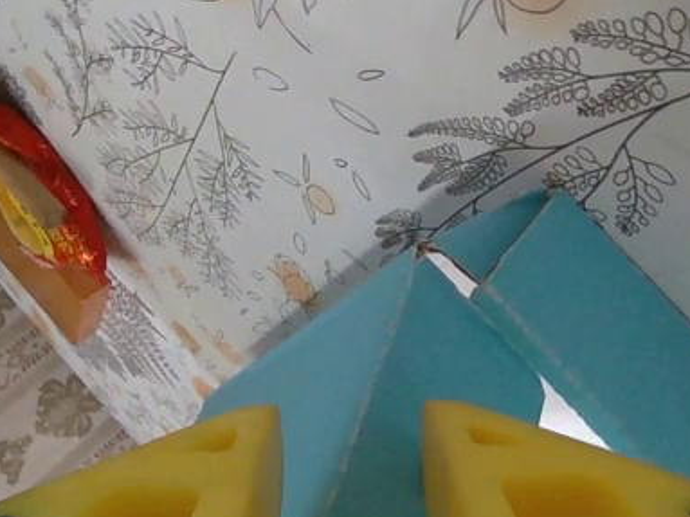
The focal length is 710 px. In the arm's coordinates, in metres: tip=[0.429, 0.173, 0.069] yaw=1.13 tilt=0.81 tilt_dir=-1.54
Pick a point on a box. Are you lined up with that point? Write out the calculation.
Box: pixel (609, 334)
Going straight down, the gripper lands at: (357, 431)
Offset right in the image ≈ 0.017 m
Offset up in the image ≈ -0.004 m
Image right, in the arm's axes = (cos(yaw), sin(yaw)) = (cos(1.13), sin(1.13)) = (0.427, 0.904)
Image up, in the arm's axes = (-sin(yaw), cos(yaw)) = (-0.904, 0.427)
Move = offset right × image right + offset up × image up = 0.017 × (0.427, 0.904) + (-0.004) × (-0.904, 0.427) = (0.011, 0.014) m
New position = tip + move = (0.429, 0.173) + (0.011, 0.014) = (0.440, 0.187) m
Length of the move = √(0.011² + 0.014²) = 0.018 m
Lined up (within 0.02 m)? 0.018 < 0.02, so yes
